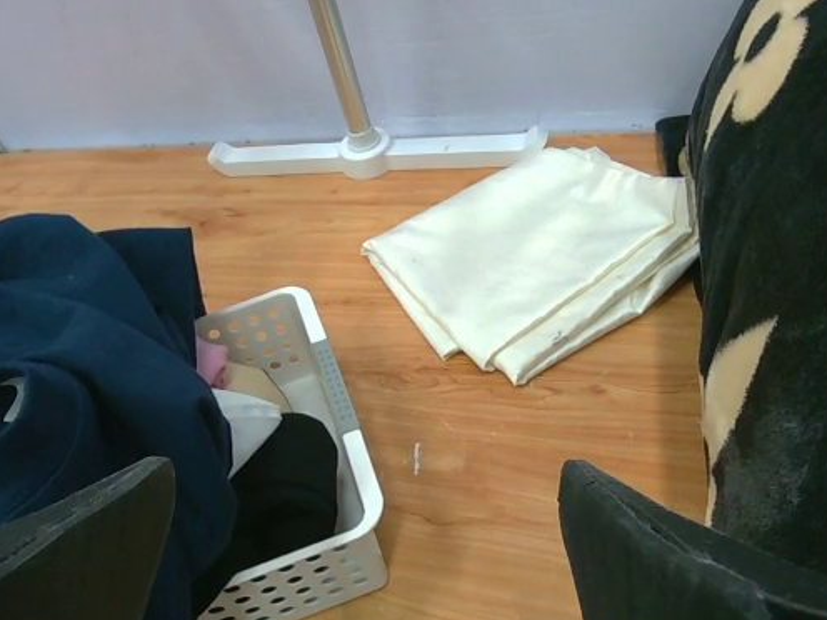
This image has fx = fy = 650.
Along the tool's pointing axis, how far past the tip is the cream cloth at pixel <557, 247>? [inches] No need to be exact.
Around 14 in to go.

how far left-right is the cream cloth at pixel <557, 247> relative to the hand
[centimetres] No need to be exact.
From here, 14 cm to the right.

